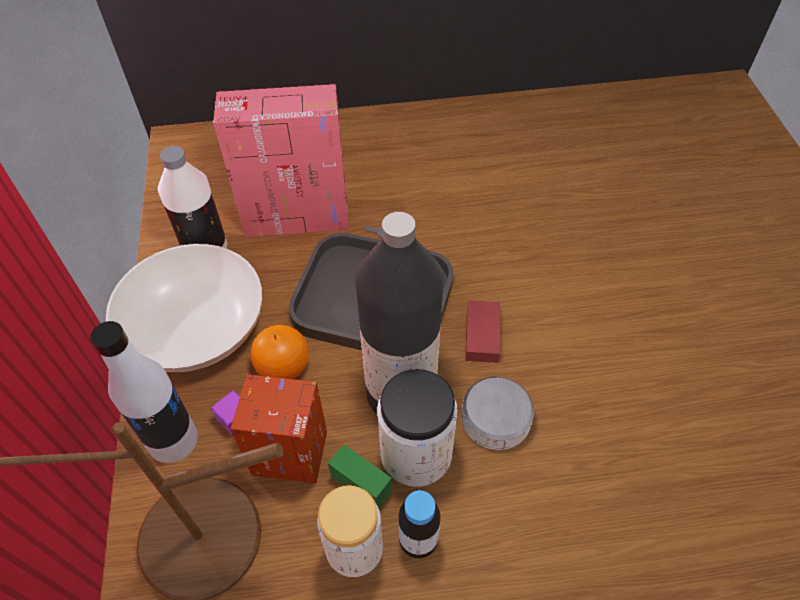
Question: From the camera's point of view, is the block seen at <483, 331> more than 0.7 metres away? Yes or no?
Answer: Yes.

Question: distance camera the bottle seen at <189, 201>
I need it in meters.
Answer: 0.909

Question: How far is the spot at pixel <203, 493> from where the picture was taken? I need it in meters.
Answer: 0.790

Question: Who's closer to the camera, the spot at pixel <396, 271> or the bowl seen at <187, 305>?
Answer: spot at pixel <396, 271>

